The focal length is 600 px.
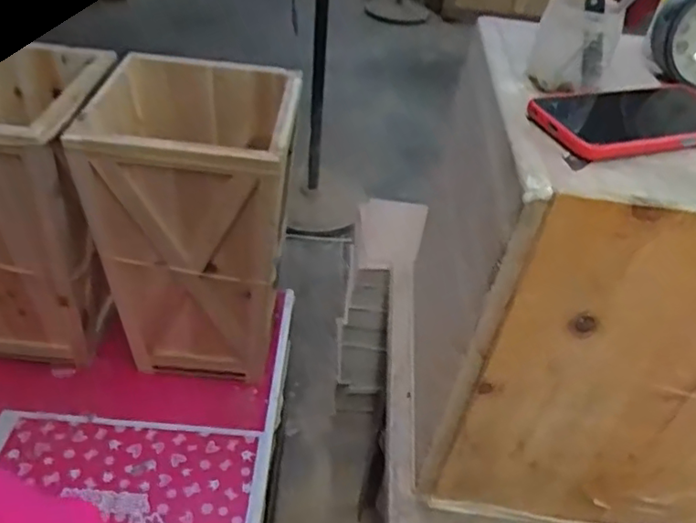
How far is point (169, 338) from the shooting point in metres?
0.92

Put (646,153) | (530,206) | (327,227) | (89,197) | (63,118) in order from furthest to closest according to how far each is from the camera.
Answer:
(327,227), (63,118), (89,197), (646,153), (530,206)

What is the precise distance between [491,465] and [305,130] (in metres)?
1.45

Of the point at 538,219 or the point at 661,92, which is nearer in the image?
the point at 538,219

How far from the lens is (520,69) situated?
0.52 meters

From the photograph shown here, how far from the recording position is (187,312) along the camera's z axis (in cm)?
87.6

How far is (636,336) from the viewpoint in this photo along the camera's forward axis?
424 millimetres

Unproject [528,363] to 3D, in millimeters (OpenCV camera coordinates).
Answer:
(138, 78, 455)

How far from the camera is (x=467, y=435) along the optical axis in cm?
51.5

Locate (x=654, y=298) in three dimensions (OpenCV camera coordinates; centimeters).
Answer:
(20.4, 2.5, 39.7)

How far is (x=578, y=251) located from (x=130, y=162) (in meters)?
0.51

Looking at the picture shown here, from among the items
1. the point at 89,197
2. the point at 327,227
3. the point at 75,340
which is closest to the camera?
the point at 89,197

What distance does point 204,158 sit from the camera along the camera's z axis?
67.5 centimetres

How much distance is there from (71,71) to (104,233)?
242 mm

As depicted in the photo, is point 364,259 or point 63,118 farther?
point 364,259

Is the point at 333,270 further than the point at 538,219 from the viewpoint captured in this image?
Yes

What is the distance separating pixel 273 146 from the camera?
2.314ft

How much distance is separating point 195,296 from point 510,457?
49.8 cm

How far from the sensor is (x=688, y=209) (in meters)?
0.36

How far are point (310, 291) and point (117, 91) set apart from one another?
952 millimetres

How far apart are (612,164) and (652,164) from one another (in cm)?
3.5

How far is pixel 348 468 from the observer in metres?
1.31

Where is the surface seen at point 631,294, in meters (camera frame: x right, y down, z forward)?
(0.189, 0.022, 0.397)
